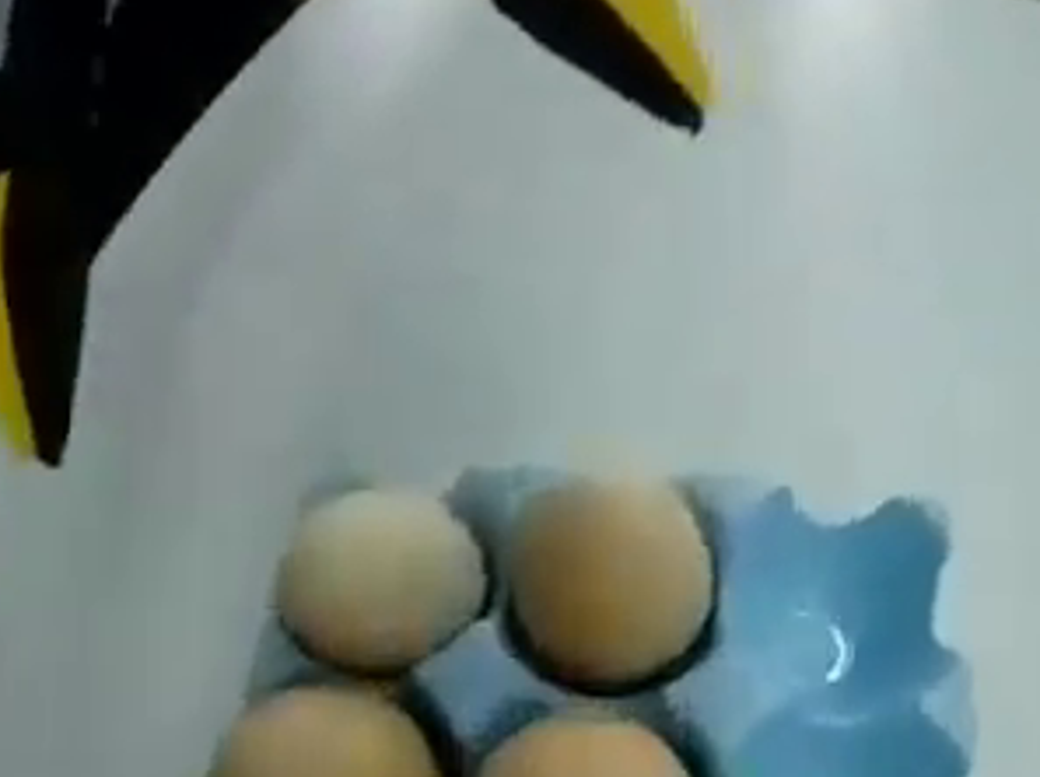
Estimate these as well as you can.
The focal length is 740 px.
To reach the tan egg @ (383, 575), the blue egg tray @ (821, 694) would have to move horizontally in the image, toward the left.
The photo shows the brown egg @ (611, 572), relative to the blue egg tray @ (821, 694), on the left.
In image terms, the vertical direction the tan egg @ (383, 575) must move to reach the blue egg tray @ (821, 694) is down.
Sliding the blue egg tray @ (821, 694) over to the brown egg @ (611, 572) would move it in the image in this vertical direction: up.
